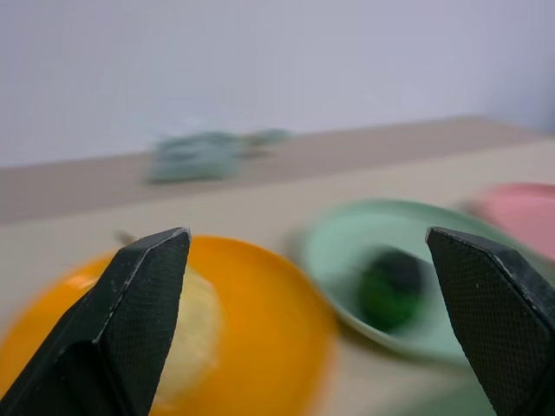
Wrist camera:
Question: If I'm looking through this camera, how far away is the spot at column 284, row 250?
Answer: 316 millimetres.

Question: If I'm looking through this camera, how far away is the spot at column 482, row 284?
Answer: 74 millimetres.

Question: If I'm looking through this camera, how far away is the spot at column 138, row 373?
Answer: 67 millimetres.

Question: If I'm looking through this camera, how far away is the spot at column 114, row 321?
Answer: 60 millimetres.

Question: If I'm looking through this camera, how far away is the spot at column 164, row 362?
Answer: 79 millimetres.

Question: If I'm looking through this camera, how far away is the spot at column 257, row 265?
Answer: 281 millimetres.

